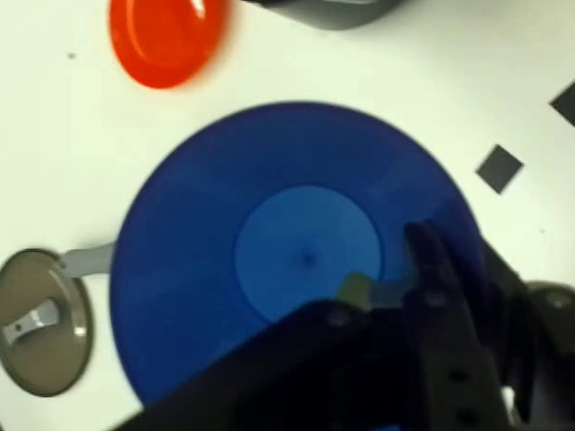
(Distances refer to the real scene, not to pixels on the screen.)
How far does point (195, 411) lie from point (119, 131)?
0.41 m

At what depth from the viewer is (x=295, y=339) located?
115 mm

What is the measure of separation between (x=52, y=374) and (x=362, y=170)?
1.479ft

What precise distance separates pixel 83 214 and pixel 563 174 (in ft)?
1.11

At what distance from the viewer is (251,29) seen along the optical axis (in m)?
0.42

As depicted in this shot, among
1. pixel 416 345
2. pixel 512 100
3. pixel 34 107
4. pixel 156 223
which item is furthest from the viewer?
pixel 34 107

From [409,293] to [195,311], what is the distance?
0.207 feet

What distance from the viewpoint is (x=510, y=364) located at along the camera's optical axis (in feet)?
0.42

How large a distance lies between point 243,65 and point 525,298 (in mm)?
330

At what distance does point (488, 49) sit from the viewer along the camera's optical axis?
1.138 ft

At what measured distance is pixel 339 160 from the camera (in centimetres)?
17.0

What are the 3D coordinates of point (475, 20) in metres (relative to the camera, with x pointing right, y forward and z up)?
(0.097, 0.349, 0.101)

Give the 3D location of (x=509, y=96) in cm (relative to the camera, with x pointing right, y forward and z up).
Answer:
(11.2, 34.4, 6.0)

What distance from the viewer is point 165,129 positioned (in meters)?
0.47

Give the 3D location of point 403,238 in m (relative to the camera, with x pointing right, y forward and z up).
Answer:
(0.028, 0.167, -0.005)

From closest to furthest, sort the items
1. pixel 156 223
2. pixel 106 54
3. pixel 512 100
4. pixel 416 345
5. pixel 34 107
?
pixel 416 345
pixel 156 223
pixel 512 100
pixel 106 54
pixel 34 107

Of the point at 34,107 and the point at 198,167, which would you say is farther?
the point at 34,107

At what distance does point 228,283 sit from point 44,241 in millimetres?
401

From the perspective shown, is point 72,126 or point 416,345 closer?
point 416,345

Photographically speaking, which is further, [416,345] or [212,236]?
[212,236]

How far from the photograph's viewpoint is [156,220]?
0.17 meters

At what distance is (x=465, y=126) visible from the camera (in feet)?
1.17

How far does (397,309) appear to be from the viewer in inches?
5.19
